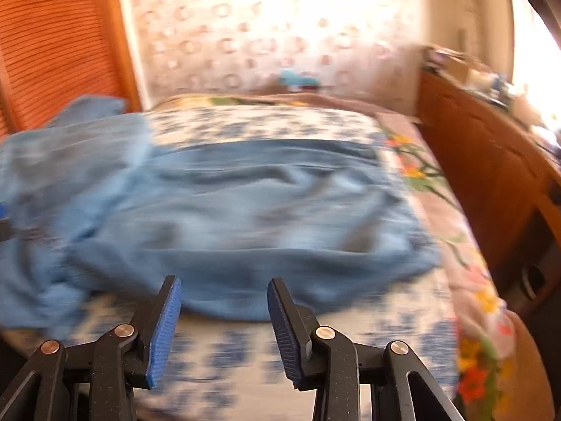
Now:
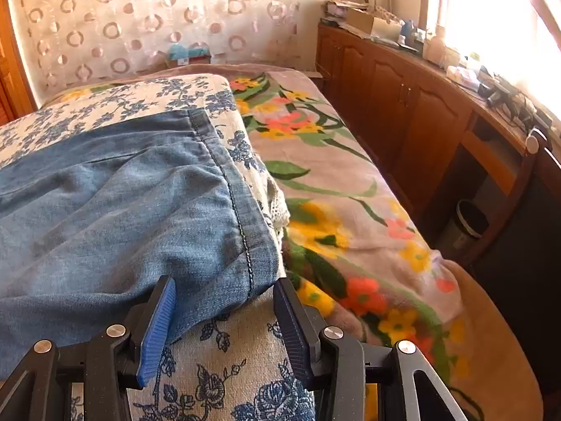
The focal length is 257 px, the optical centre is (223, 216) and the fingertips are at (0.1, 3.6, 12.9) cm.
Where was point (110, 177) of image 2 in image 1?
[321, 180]
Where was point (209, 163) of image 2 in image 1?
[394, 188]
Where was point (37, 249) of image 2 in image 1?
[263, 219]
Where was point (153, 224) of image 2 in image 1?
[368, 219]
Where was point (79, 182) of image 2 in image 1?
[294, 178]
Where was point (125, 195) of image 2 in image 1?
[341, 195]
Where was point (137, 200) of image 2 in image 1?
[353, 201]
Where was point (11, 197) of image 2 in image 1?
[216, 174]
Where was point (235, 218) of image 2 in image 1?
[417, 226]
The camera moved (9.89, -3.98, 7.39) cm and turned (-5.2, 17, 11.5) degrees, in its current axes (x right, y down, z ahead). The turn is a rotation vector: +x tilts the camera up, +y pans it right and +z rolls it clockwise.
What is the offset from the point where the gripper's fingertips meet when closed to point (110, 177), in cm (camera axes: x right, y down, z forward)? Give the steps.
Same point in image 1: (321, 180)
Lens distortion: too large to triangulate
Estimated depth: about 18.2 cm
Right of the camera: about -8.7 cm
Down from the camera: about -3.0 cm
From the fingertips = (right, down, depth) - fingertips = (-8.7, -3.0, 18.2) - (0.1, 3.6, 12.9) = (-8.8, -6.6, 5.3) cm
Would the fingertips close on that exact spot? no
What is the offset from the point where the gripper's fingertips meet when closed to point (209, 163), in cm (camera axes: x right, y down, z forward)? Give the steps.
Same point in image 1: (394, 188)
Lens distortion: too large to triangulate
Estimated depth: about 18.2 cm
Right of the camera = (x - centre x) * depth / focal length = (209 - 223) * 18.2 / 257 = -1.0 cm
Down from the camera = (y - centre y) * depth / focal length = (163 - 216) * 18.2 / 257 = -3.8 cm
From the fingertips = (right, down, depth) - fingertips = (-1.0, -3.8, 18.2) - (0.1, 3.6, 12.9) = (-1.1, -7.4, 5.3) cm
Would the fingertips close on that exact spot? no
